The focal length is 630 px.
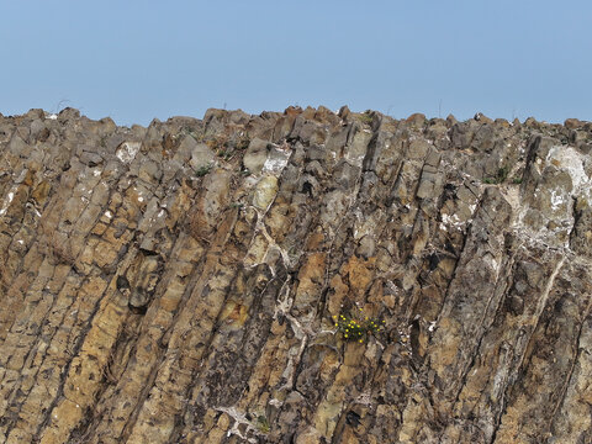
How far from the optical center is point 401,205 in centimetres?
1691

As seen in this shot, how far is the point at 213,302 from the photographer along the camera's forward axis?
16110mm

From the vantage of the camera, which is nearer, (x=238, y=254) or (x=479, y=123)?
(x=238, y=254)

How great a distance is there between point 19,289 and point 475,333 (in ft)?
39.8

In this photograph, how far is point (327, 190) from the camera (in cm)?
1750

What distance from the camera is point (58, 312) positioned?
16451 mm

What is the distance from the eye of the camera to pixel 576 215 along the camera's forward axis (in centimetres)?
1657

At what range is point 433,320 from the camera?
50.8 feet

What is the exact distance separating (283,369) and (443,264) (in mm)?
4780

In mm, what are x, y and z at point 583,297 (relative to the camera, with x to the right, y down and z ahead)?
(6992, 1842, 15455)

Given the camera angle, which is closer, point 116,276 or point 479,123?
point 116,276

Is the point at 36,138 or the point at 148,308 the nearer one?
the point at 148,308

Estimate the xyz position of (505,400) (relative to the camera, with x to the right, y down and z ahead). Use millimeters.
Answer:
(4900, 4178, 14891)

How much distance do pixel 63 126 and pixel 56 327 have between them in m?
9.39

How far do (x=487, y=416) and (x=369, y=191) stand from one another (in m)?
6.38

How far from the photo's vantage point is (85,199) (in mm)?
18110

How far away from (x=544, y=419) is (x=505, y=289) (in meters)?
3.14

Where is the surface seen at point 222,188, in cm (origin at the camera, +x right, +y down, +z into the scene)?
(-208, -96, 1788)

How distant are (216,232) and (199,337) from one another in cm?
294

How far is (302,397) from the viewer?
49.2 ft

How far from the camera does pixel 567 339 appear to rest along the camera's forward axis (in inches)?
592
